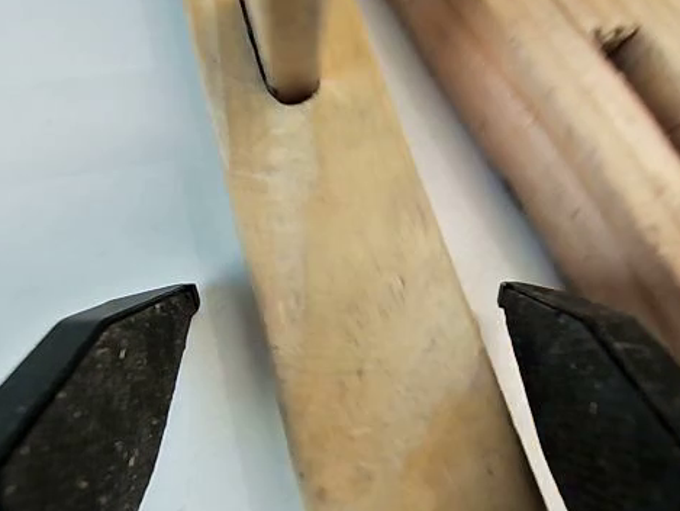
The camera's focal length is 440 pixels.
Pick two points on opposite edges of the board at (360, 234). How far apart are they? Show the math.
Actual span ~ 4.0 cm
Edge pixels: (249, 263), (432, 217)
Span in pixels = sqrt((432 - 249)**2 + (263 - 217)**2) = 189 px
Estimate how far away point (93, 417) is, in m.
0.06
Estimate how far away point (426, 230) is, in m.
0.09
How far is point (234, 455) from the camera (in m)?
0.10
